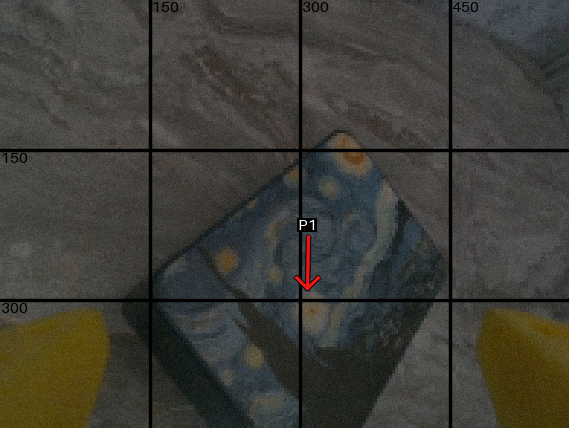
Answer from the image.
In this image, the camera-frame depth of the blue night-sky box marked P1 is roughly 22 centimetres.
